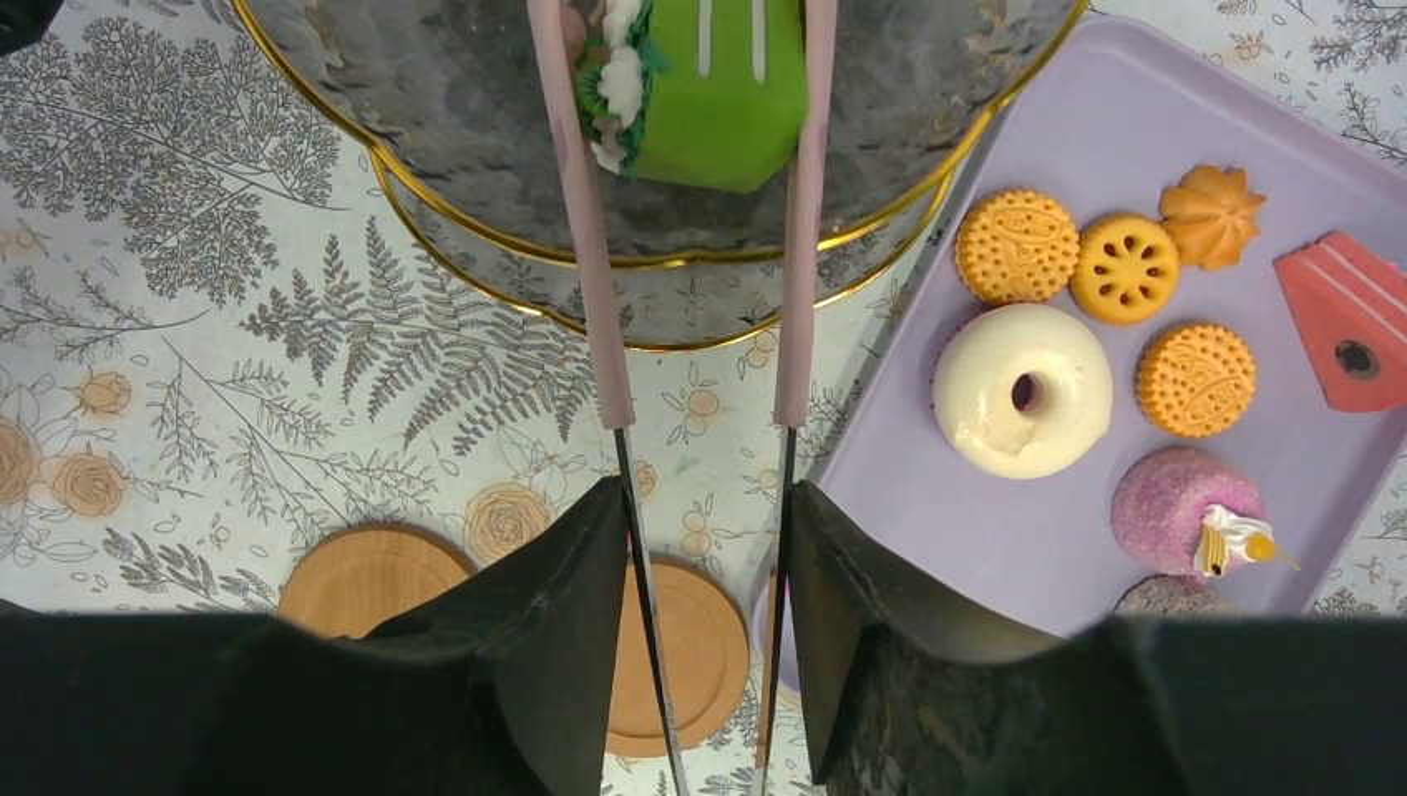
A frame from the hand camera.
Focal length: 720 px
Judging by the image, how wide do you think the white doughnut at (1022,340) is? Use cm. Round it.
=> 7
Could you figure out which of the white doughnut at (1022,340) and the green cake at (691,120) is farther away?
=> white doughnut
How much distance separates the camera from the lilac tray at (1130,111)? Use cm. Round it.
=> 29
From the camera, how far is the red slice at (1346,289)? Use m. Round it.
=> 0.29
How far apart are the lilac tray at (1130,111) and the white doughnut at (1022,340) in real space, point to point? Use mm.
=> 114
